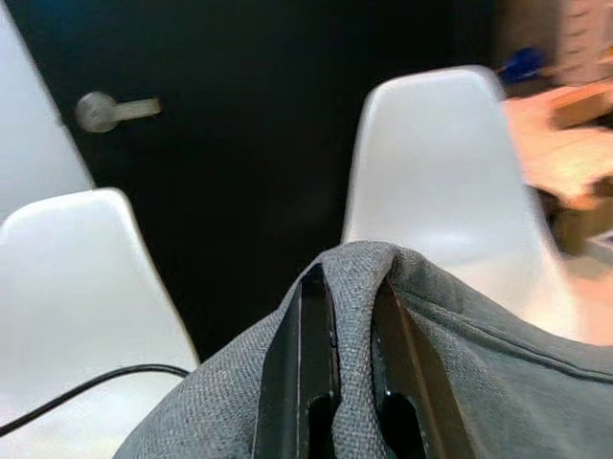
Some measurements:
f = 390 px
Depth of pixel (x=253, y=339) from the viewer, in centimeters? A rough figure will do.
10
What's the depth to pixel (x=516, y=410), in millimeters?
109
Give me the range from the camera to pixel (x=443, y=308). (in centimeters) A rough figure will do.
12
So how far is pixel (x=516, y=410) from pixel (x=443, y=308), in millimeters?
33
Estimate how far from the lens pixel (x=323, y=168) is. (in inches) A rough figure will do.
35
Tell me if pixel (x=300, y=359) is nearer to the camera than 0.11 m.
yes
